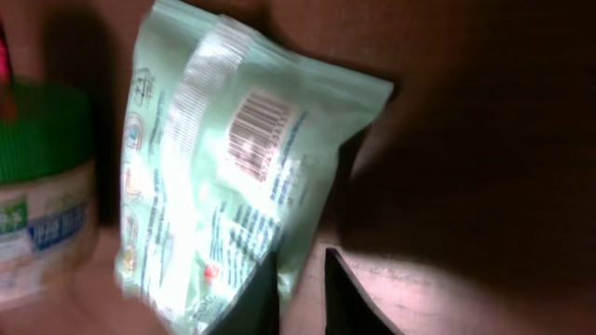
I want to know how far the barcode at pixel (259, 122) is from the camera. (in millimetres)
81 millimetres.
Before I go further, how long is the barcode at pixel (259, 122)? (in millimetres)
22 millimetres.
